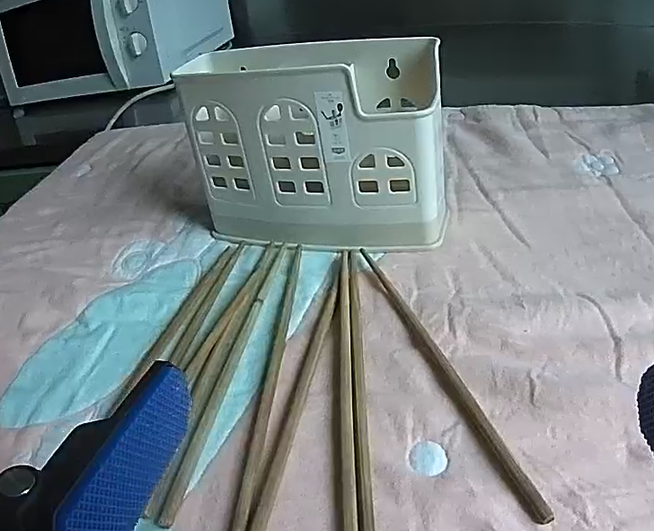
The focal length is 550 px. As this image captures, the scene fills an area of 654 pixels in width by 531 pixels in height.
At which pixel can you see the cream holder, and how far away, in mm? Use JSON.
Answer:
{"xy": [322, 166], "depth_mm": 382}

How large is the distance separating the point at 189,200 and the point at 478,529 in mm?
403

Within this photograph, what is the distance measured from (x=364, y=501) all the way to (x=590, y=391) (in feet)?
0.44

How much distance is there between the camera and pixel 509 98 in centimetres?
65.1

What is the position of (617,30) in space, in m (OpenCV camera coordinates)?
(0.554, -0.450, 0.892)

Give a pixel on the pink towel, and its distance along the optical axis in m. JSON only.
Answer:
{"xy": [635, 280], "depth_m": 0.330}

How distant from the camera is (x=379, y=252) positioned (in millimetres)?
410

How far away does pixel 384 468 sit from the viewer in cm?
26.4

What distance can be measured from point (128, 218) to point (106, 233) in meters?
0.03

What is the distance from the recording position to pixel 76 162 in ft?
2.18

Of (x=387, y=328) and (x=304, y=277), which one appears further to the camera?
(x=304, y=277)

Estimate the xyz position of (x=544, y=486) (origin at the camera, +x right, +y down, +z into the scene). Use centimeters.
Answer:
(10.0, 10.8, 23.5)

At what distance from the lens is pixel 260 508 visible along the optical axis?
0.823ft

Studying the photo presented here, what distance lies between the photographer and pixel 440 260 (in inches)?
15.38

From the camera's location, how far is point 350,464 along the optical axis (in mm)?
265

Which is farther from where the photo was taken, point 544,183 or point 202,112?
point 544,183

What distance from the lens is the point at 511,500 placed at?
0.23 meters

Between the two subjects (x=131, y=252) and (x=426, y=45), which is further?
(x=131, y=252)

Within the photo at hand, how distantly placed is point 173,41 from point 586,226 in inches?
30.68
